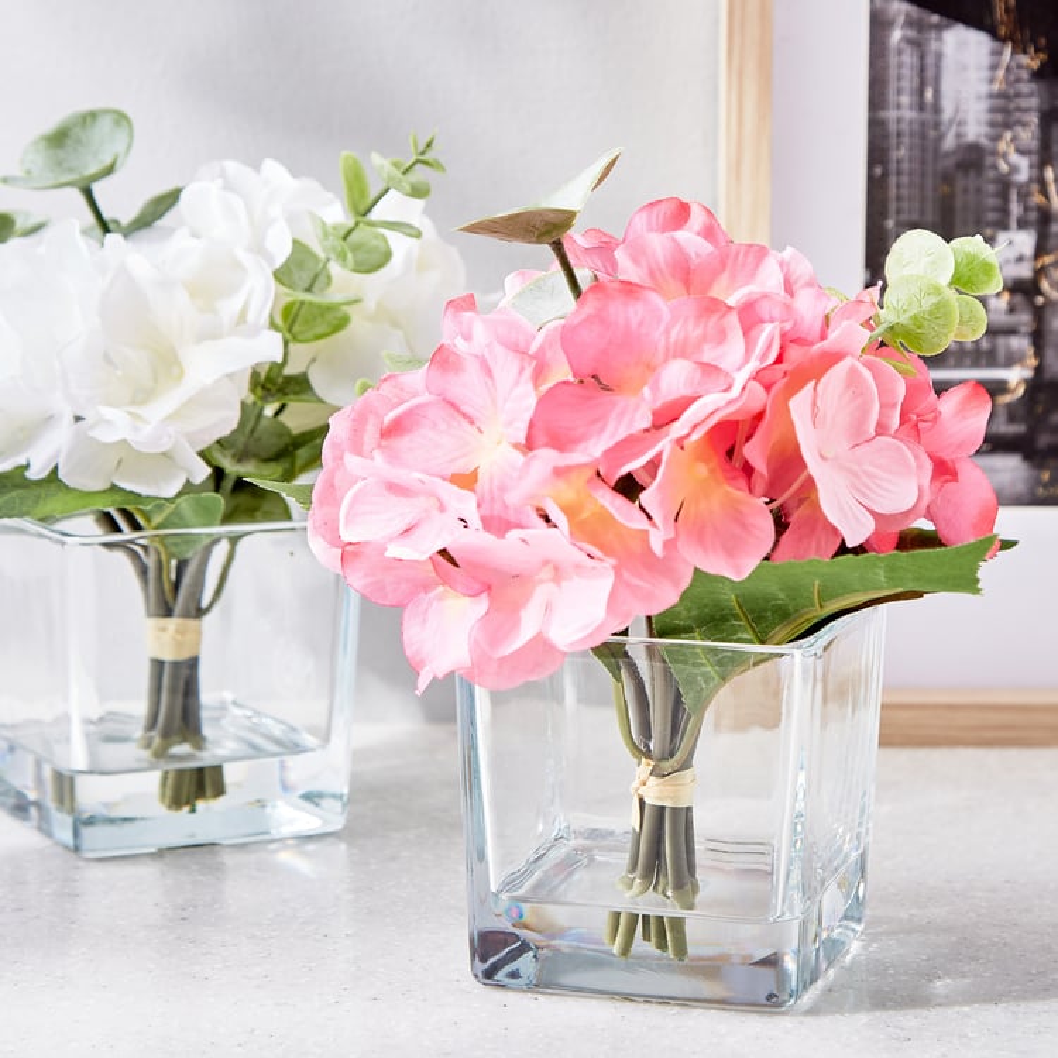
Give me the range from the camera to the bundle of stems located at (656, 801). Report lengths in m. -> 0.632 metres
Check: the clear glass vase located at (675, 837) nearer than 1 metre to camera? Yes or no? -> yes
The raffia string located at (662, 789) vs point (903, 55): is the first one farther from the camera? Yes or no? -> no
Tell me the distance from the viewpoint to the artificial flower arrangement located at (665, 469). Report lengths in m. -> 0.563 metres
